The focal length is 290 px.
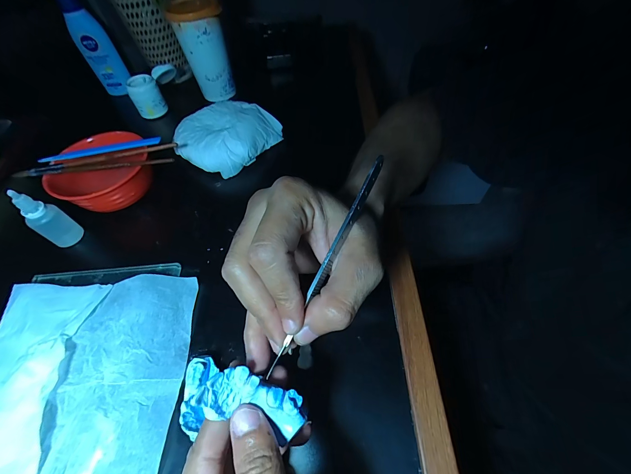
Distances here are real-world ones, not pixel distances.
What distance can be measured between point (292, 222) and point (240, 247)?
0.111 ft

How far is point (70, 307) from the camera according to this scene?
26.4cm

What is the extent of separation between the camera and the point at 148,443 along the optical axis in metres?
0.203

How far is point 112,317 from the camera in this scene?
0.251 metres

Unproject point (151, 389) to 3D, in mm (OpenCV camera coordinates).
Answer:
(-129, 120, 225)

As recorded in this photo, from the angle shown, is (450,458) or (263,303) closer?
(263,303)

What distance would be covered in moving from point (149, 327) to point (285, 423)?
0.162 metres

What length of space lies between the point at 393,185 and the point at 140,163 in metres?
0.270

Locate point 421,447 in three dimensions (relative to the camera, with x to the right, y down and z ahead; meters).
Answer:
(0.075, 0.148, 0.201)

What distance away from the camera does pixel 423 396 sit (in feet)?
0.716

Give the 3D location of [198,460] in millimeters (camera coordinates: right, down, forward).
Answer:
(-56, 108, 138)

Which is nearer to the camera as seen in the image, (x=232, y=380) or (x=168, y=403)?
(x=232, y=380)

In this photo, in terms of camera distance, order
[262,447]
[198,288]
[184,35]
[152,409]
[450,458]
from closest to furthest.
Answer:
[262,447] → [450,458] → [152,409] → [198,288] → [184,35]

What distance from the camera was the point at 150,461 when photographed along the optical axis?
0.199 meters

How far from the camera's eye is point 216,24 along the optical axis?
39.4 centimetres

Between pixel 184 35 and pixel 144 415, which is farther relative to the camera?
pixel 184 35

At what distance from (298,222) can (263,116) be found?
0.293m

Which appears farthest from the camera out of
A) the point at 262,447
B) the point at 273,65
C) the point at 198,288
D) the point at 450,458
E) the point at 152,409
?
the point at 273,65

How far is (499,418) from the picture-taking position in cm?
38.7

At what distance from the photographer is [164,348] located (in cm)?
24.7

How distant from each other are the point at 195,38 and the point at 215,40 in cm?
2.7

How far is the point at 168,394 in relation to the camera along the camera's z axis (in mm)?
230

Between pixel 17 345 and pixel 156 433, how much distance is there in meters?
0.148
